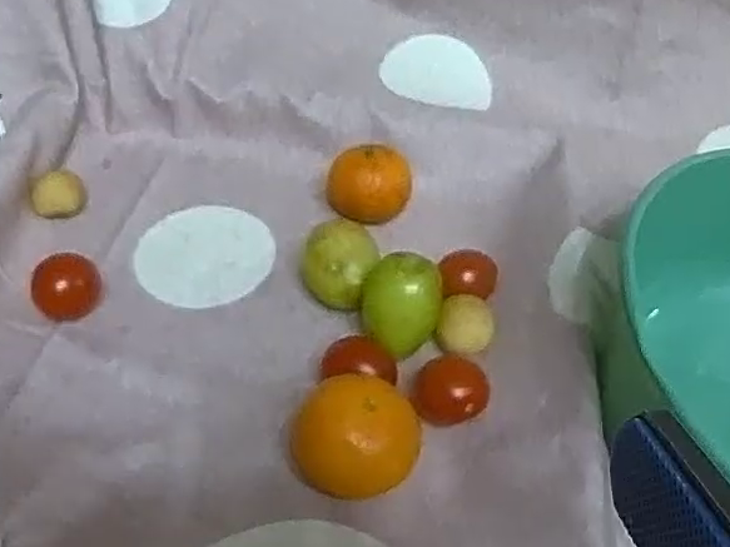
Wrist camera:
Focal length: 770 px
- Please estimate how far the tomato at pixel (x=452, y=388) lies from the orange at pixel (x=354, y=433). Round it. Tell me briefly.
- About 2 inches apart.
- Judging by the image, how wide do you think the orange at pixel (x=354, y=433) is? Round it. Tell me briefly.
- Looks like 2 inches.
- Please report the distance between the lens and the tomato at pixel (x=452, y=388). Round it. Answer in a sentence.
- It's roughly 11 inches from the lens.
